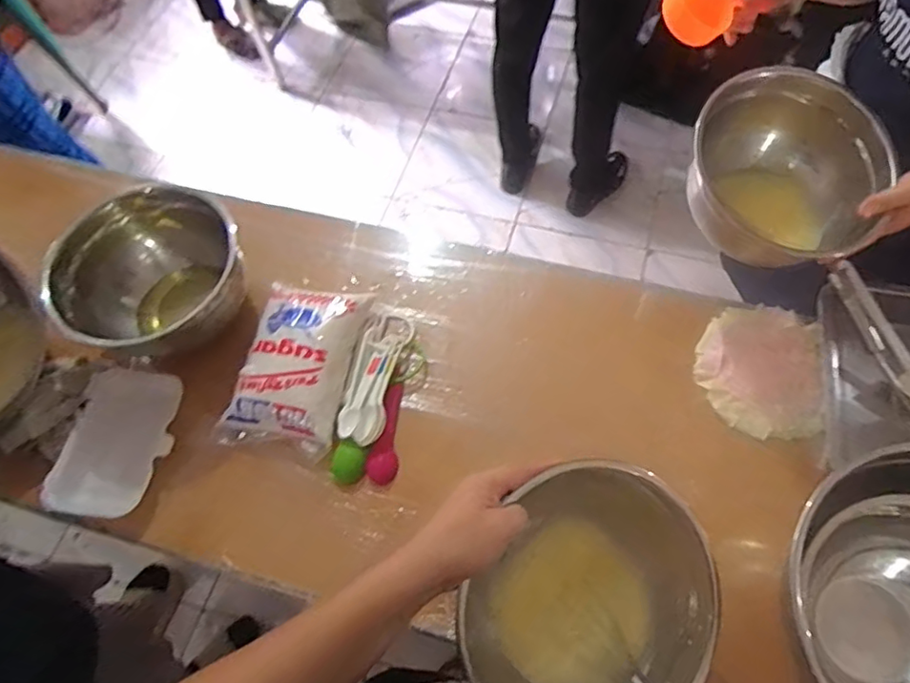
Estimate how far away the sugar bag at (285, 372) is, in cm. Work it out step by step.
Opposite edges: (365, 293), (315, 460)
Actual size ≈ 20.8 cm
Apparent size = √((365 − 315)² + (460 − 293)²) = 174 px
Focal length ≈ 580 px
Distance = focal length × actual size ÷ apparent size = 580 × 20.8 ÷ 174 = 69.3 cm
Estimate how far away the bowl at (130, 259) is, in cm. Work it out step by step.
Opposite edges: (40, 271), (244, 271)
Actual size ≈ 24.6 cm
Apparent size = 244 − 40 = 204 px
Distance = focal length × actual size ÷ apparent size = 580 × 24.6 ÷ 204 = 69.9 cm
